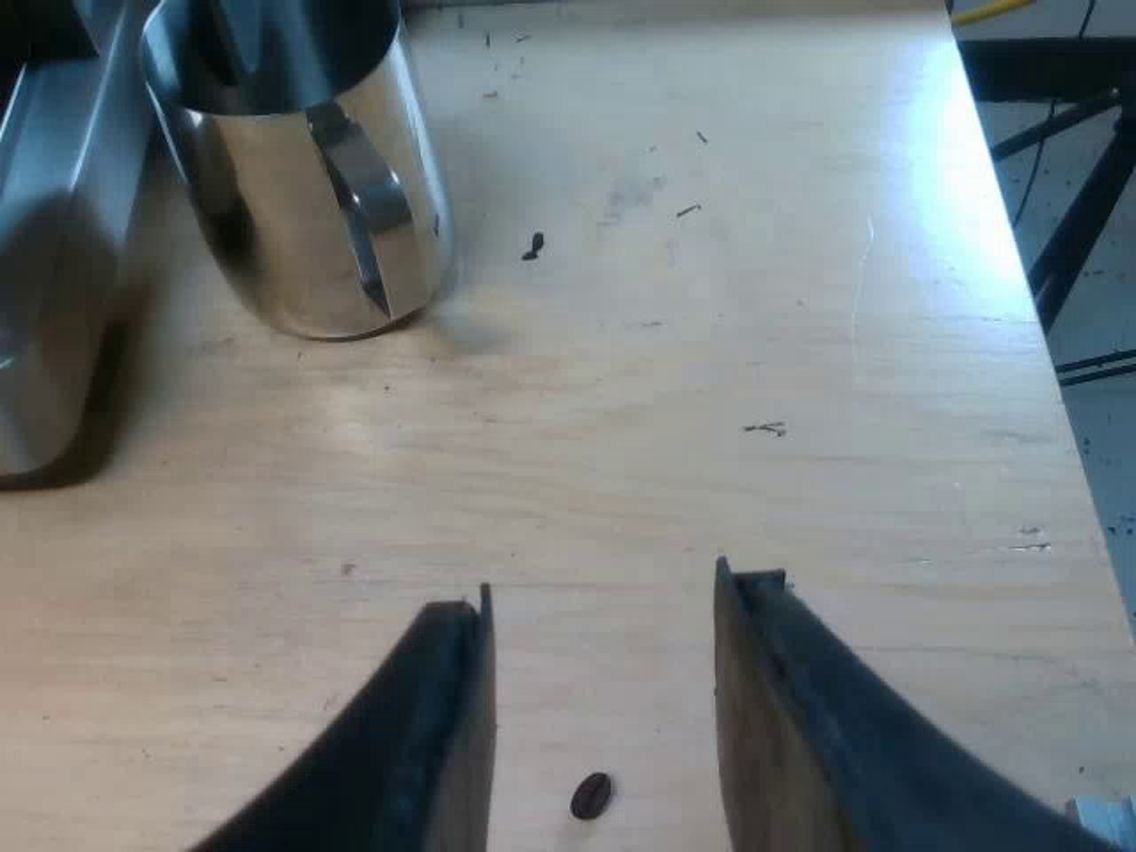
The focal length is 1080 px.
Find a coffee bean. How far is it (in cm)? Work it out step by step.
Location: (591, 794)
Edge pixels: (579, 818), (606, 774)
Span in pixels = √((606 - 579)² + (818 - 774)²) = 52 px
Real span ≈ 1.2 cm
Depth = focal length · real span / span in pixels = 1080 · 1.2 / 52 = 24.9 cm
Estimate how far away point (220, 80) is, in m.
0.328
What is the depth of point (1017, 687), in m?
0.282
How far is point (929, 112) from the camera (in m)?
0.400
